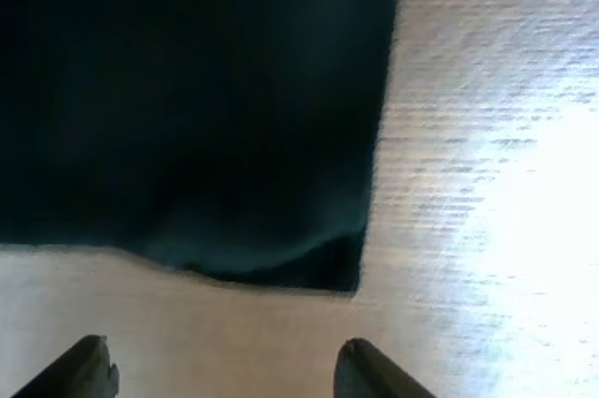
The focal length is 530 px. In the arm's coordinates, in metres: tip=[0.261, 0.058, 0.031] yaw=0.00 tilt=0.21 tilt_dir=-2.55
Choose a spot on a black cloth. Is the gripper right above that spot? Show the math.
Black cloth: at (55, 62)
Going straight down, the gripper lands at: (245, 253)
Offset right in the image ≈ -0.043 m
Offset up in the image ≈ 0.040 m
Image right, in the arm's axes = (cos(yaw), sin(yaw)) = (cos(0.00), sin(0.00)) = (1.000, 0.000)
Image up, in the arm's axes = (-sin(yaw), cos(yaw)) = (0.000, 1.000)
Move = offset right × image right + offset up × image up = -0.043 × (1.000, 0.000) + 0.040 × (0.000, 1.000) = (-0.043, 0.040) m
Target = tip + move = (0.261, 0.058) + (-0.043, 0.040) = (0.218, 0.098) m
Length of the move = √((-0.043)² + 0.040²) = 0.059 m
Lined up (within 0.02 m)? 0.059 ≥ 0.02, so no
